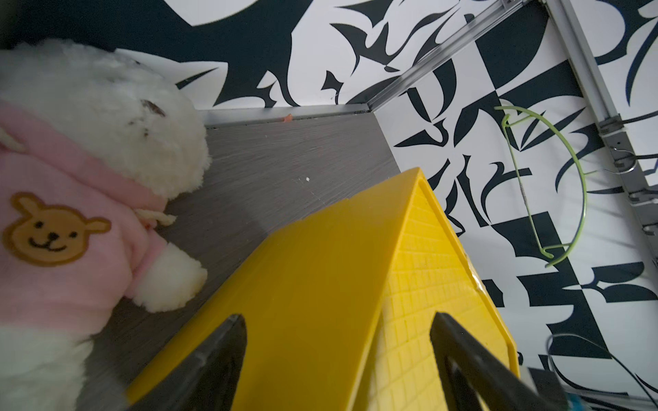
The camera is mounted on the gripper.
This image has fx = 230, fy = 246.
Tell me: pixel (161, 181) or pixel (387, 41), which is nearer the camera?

Pixel (161, 181).

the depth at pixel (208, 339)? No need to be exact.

8 cm.

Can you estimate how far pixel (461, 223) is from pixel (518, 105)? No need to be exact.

34 cm.

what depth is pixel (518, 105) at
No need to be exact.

58 cm.

